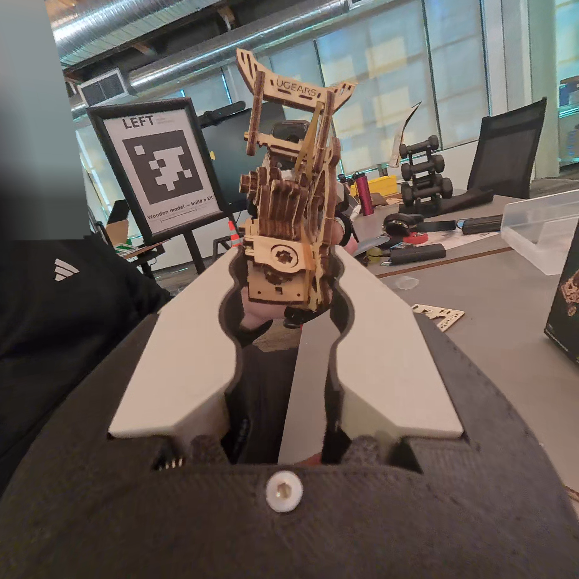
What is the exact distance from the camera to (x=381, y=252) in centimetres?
85.3

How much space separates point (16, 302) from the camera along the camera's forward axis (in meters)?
0.265

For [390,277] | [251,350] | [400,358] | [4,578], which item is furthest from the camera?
[390,277]

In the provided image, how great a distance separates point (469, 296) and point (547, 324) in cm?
16.9

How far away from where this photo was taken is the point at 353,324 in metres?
0.089

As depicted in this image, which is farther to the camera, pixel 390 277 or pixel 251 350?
pixel 390 277

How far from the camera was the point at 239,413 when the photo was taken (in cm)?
39.3

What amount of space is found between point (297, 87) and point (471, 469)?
0.147m

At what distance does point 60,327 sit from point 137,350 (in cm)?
27.2

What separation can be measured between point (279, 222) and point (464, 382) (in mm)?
100

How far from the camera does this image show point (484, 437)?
0.205 ft

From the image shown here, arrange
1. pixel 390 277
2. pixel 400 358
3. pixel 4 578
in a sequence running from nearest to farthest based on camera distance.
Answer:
pixel 4 578 < pixel 400 358 < pixel 390 277

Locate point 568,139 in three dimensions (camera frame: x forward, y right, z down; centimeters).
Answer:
(409.5, 375.4, -201.4)

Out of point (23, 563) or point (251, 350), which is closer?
point (23, 563)

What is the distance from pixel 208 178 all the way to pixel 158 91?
202.94 inches

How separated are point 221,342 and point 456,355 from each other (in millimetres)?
61

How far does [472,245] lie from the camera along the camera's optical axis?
30.91 inches

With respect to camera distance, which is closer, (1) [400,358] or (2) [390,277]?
(1) [400,358]

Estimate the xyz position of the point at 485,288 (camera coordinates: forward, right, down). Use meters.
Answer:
(0.569, 0.360, -0.003)

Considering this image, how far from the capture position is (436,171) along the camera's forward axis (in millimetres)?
1200

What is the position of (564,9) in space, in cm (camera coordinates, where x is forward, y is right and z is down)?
(375.0, 344.8, -350.1)

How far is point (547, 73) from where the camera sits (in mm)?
3908

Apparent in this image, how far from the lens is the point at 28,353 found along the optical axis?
26.2cm
